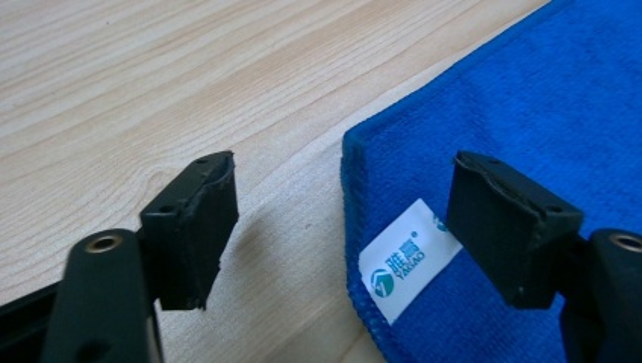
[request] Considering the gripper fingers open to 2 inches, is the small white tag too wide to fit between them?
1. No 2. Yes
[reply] 1
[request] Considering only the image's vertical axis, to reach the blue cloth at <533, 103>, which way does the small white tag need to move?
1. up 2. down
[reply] 1
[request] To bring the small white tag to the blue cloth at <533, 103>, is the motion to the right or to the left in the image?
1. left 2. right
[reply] 2
